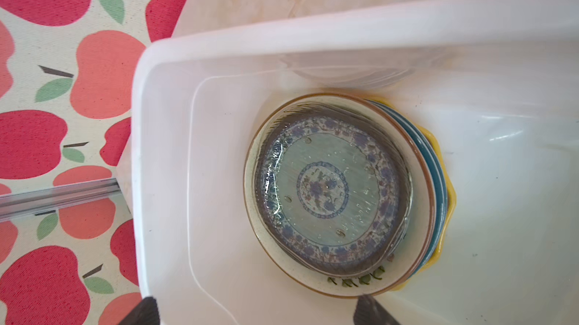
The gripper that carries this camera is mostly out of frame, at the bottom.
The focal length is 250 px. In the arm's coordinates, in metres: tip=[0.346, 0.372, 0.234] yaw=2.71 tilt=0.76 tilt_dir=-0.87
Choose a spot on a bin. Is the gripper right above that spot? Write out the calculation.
Bin: at (212, 249)
Where the gripper would land: (374, 204)
Gap right in the picture: about -0.150 m
Gap up in the picture: about -0.064 m
Picture right, in the arm's axes = (cos(yaw), sin(yaw)) = (cos(2.71), sin(2.71)) = (-0.908, 0.418)
Picture up, in the arm's axes = (-sin(yaw), cos(yaw)) = (-0.418, -0.908)
Move = gap right * picture right + gap up * picture up = -0.150 * (-0.908, 0.418) + (-0.064) * (-0.418, -0.908) = (0.163, -0.005) m
Target = tip + move = (0.346, 0.372) + (0.163, -0.005) = (0.509, 0.367) m
Length of the move = sqrt(0.163^2 + (-0.005)^2) = 0.163 m
Lined up (within 0.02 m)? 0.163 >= 0.02, so no
